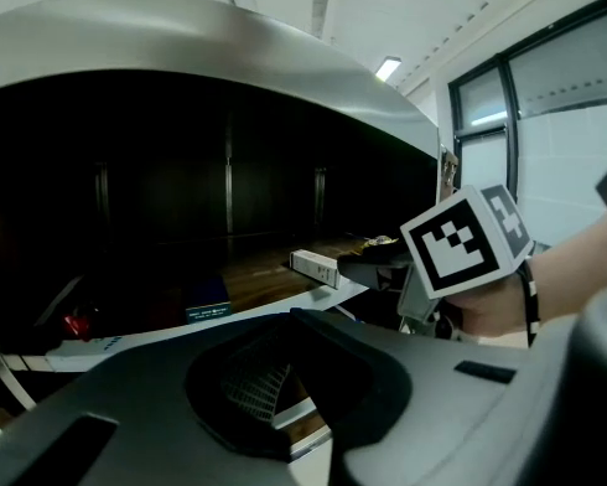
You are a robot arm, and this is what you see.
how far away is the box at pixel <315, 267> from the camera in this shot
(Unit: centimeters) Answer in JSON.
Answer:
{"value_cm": 29.7}
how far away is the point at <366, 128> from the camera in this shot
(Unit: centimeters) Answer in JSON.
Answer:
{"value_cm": 20.6}
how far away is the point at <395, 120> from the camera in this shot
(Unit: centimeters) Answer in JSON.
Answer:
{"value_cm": 22.2}
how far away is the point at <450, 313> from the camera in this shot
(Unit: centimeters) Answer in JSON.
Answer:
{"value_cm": 15.5}
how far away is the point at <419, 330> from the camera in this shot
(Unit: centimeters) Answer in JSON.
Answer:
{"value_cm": 17.6}
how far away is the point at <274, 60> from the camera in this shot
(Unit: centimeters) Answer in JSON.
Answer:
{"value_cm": 10.9}
